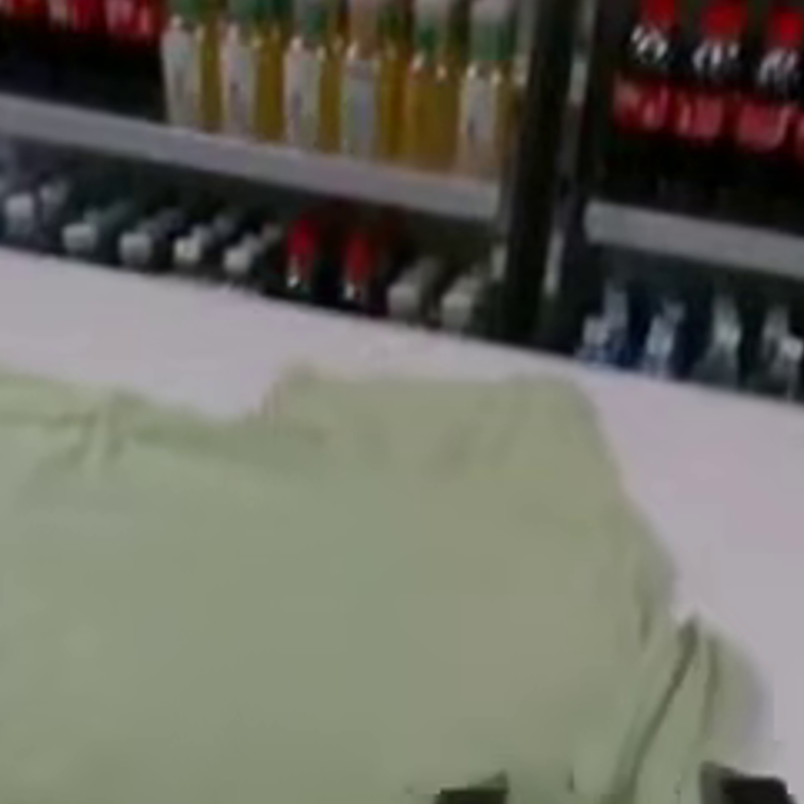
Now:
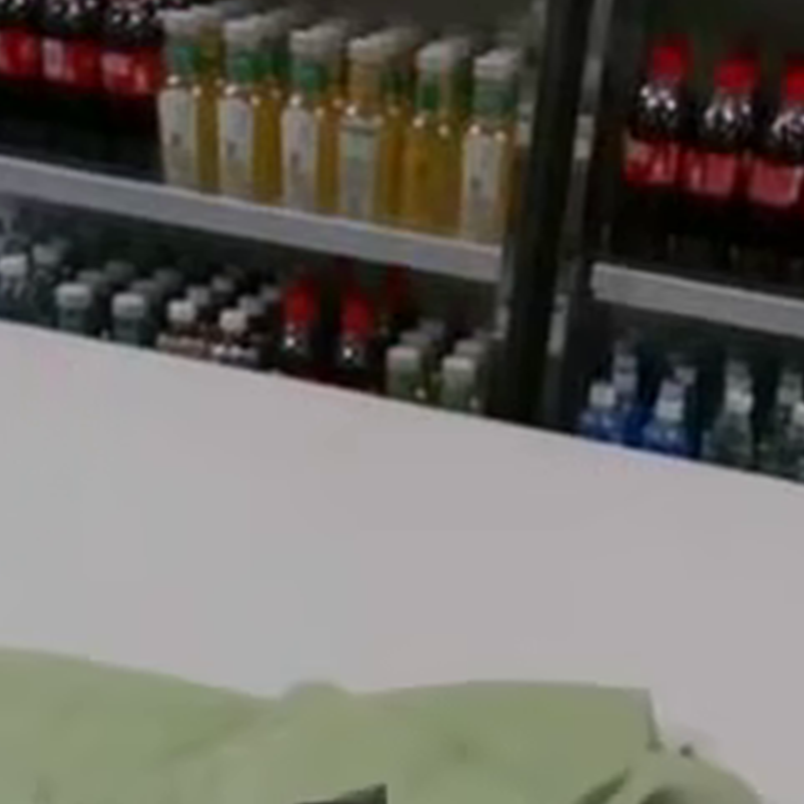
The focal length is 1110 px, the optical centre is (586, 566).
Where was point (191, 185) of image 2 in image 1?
[194, 126]
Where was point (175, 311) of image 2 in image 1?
[180, 250]
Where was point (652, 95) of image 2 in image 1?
[643, 36]
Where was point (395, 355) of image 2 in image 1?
[395, 293]
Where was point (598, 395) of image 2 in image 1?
[592, 331]
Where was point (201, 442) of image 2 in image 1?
[251, 368]
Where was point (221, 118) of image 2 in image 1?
[224, 60]
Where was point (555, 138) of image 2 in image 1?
[550, 80]
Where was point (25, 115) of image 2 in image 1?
[29, 56]
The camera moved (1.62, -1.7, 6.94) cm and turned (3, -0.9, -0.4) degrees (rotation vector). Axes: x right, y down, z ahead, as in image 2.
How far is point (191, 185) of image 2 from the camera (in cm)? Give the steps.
Match in image 1: (194, 126)
Lens distortion: small
Corrected for the turn = (194, 126) rotated by (-3, 0.9, 0.4) degrees = (224, 191)
Parallax in x = 224 - 191 = 33 px
Pixels from centre = 224 - 586 = -362 px
Depth = (focal length * move right - pixels from centre * move ahead) / parallax = (1110 * 1.62 - (-362) * 6.94) / 33 = (1798.2 - (-2512.28)) / 33 = 4310.48 / 33 = 130.6 cm
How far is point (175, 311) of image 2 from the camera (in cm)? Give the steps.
Match in image 1: (180, 250)
Lens distortion: small
Corrected for the turn = (180, 250) rotated by (-3, 0.9, 0.4) degrees = (207, 311)
Parallax in x = 207 - 175 = 32 px
Pixels from centre = 207 - 586 = -379 px
Depth = (focal length * move right - pixels from centre * move ahead) / parallax = (1110 * 1.62 - (-379) * 6.94) / 32 = (1798.2 - (-2630.26)) / 32 = 4428.46 / 32 = 138.4 cm
